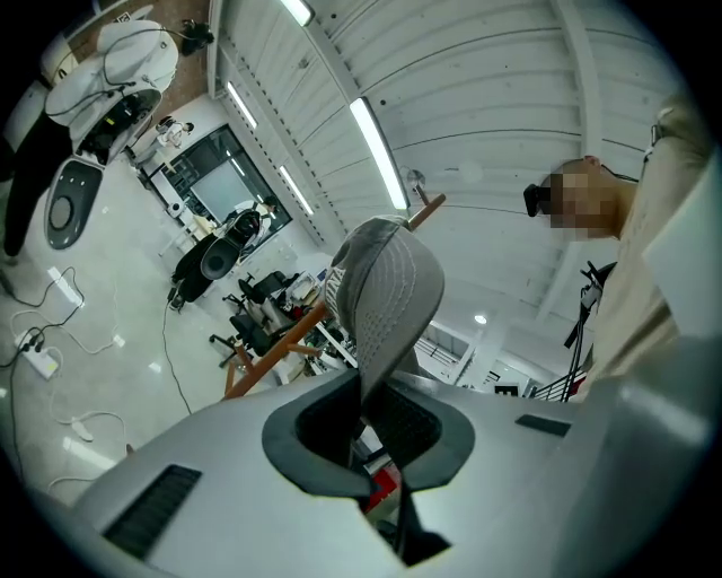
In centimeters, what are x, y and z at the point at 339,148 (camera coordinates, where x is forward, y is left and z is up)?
(207.3, 29.9, 203.0)

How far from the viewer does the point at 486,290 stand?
2.15 meters

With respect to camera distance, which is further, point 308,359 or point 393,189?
point 308,359

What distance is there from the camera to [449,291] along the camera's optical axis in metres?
2.82

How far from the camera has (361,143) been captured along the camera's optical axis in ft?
5.91

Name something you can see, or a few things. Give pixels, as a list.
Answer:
- grey cap (384, 295)

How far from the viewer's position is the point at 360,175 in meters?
2.26

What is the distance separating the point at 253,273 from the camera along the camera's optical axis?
4219 mm

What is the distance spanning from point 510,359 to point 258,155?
25.715 ft

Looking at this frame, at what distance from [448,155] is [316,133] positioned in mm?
2055

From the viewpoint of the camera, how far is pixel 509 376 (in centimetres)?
310.7

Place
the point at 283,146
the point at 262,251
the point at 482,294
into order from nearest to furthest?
the point at 482,294 → the point at 283,146 → the point at 262,251

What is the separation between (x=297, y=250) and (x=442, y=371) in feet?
16.47

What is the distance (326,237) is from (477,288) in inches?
166.33

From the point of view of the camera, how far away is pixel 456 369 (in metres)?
1.32

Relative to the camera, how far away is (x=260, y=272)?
4340mm

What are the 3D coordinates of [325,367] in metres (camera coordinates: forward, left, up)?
(2.018, 0.430, -1.013)

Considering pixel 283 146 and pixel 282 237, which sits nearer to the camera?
pixel 283 146
